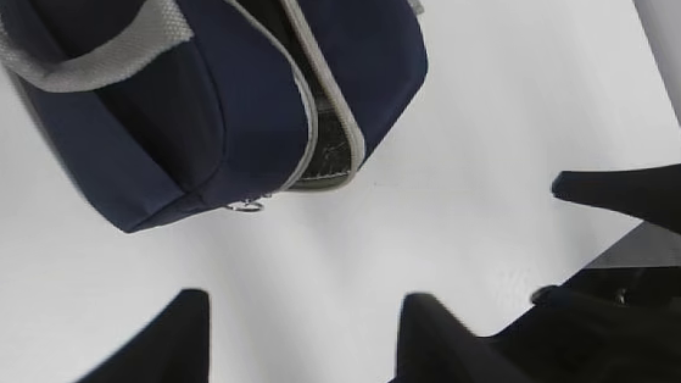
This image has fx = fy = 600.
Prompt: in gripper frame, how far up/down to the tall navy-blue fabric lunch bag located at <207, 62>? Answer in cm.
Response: The TCP, moving up or down in the end effector's frame to center on the tall navy-blue fabric lunch bag located at <207, 62>, needs to go 3.5 centimeters up.

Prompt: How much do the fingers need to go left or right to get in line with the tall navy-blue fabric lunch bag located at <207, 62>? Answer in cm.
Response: I need to move sideways to line up with the tall navy-blue fabric lunch bag located at <207, 62>, and the move is 3.9 centimeters to the left.

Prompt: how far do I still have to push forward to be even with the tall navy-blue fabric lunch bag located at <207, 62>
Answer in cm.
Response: The forward offset of the tall navy-blue fabric lunch bag located at <207, 62> from the gripper's fingertips along the gripper's axis is 13.4 centimeters.

